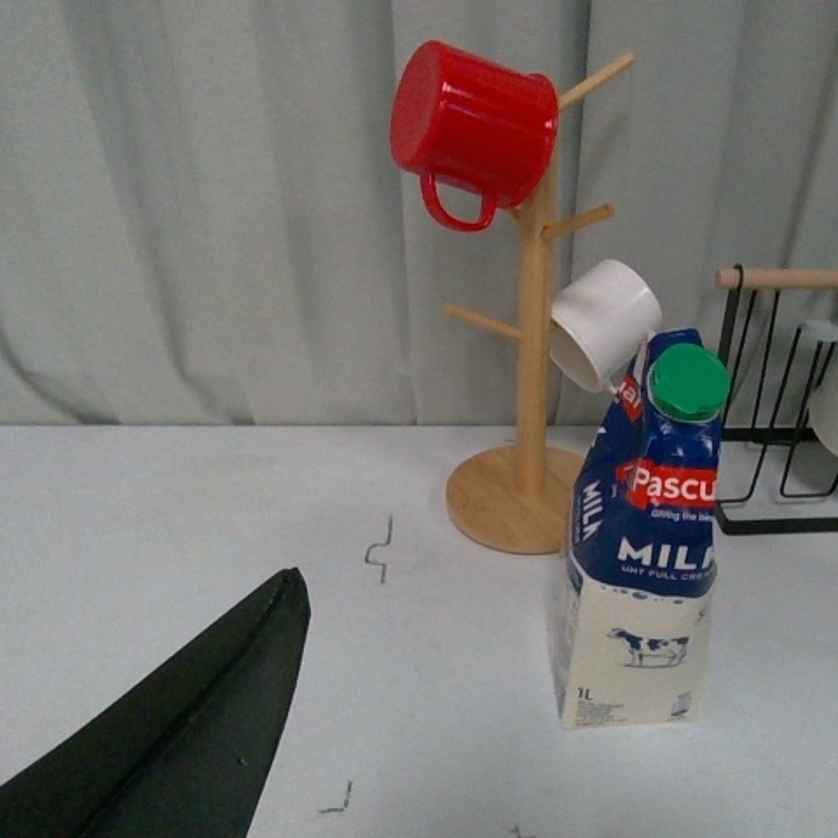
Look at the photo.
### Lateral offset, tool tip to the milk?
0.045 meters to the right

### wrist view, how much up or down to line the jaws with the milk?
0.134 meters down

### Moving forward 0.1 meters along where it's aimed, does the hand stay short of the milk?
Yes

